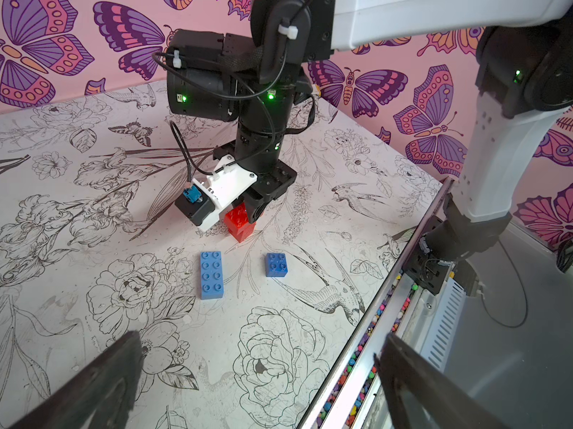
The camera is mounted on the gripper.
<question>Judging from the image, how far is the surface at column 57, row 171 from the longer blue brick @ column 212, row 275 in centimetres? Number only.</question>
<answer>32.8</answer>
<question>Tell me the distance from the viewpoint to the surface at column 97, row 93. Report lengths in centimetres. Number only.</question>
<answer>53.7</answer>
<question>Given the surface at column 229, row 381 and the longer blue brick @ column 212, row 275, return the one closer to the camera.</question>
<answer>surface at column 229, row 381</answer>
<question>What's the additional depth of the surface at column 146, row 228 compared with the surface at column 219, row 116 in centimetres? Number only.</question>
<answer>13.0</answer>
<question>Estimate how far from the lens the short blue brick @ column 276, row 264 is. Report lengths in centimetres. Number only.</question>
<answer>38.8</answer>
<question>Can you measure the short blue brick @ column 276, row 264 to the surface at column 97, row 93 in centimetres? Number only.</question>
<answer>58.6</answer>
<question>Determine the distance from the surface at column 146, row 228 to the surface at column 103, row 257. Report lengths in centimetres. Number only.</question>
<answer>7.1</answer>
<question>Find the distance between the surface at column 219, row 116 and the surface at column 229, row 381. Report lengths in centimetres. Number only.</question>
<answer>29.8</answer>
